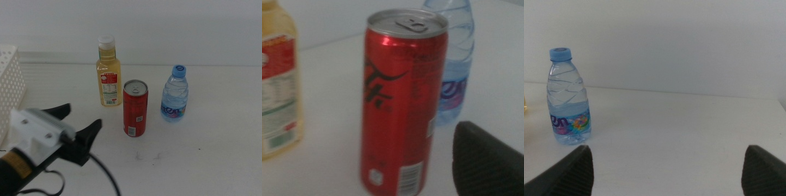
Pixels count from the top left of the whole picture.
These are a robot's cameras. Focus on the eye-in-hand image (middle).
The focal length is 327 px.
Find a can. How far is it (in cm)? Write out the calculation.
Pixel: (403, 101)
Edges: (363, 101), (437, 104)
Span in pixels = √((437 − 363)² + (104 − 101)²) = 74 px
Physical span ≈ 5.2 cm
Depth = focal length × physical span / span in pixels = 327 × 5.2 / 74 = 23.0 cm
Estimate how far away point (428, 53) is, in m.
0.202
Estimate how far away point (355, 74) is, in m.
0.465
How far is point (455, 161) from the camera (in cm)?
11.5
